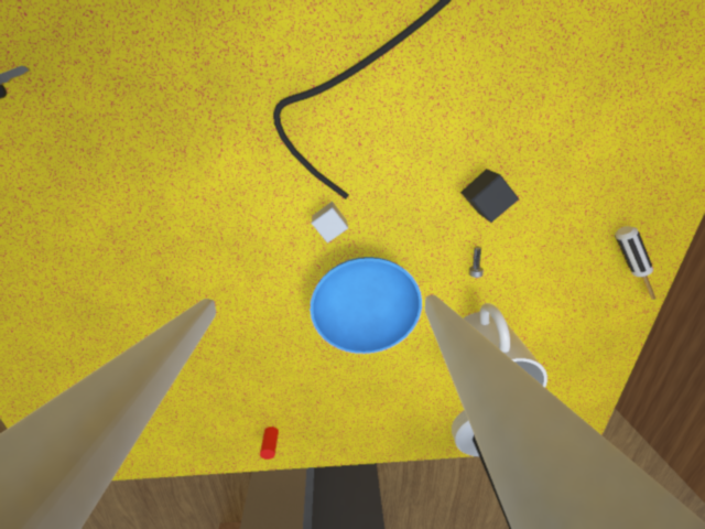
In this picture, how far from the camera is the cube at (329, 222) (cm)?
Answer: 31.4 centimetres.
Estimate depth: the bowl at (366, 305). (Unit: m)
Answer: 0.382 metres.
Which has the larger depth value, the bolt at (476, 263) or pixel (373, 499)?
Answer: Pixel (373, 499).
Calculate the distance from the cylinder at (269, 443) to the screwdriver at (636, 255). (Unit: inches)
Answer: 19.3 inches.
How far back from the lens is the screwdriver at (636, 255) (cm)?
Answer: 35.7 centimetres.
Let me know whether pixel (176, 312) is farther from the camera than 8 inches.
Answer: Yes.
